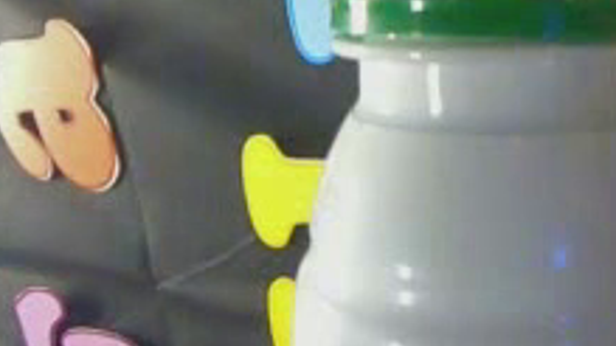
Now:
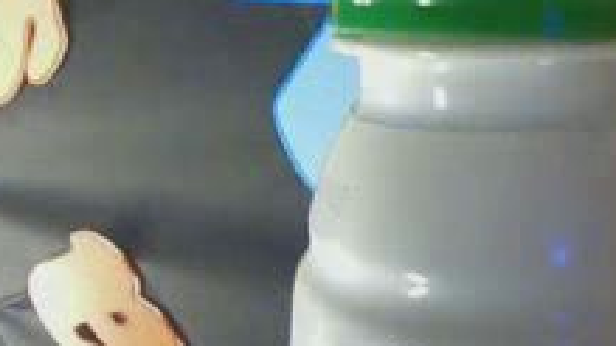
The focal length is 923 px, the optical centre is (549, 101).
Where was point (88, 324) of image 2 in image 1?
[33, 114]
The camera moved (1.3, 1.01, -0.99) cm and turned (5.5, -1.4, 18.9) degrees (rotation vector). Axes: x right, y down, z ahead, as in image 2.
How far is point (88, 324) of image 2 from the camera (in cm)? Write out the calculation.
Same point in image 1: (33, 114)
Lens distortion: too large to triangulate
Estimated depth ~ 104.1 cm
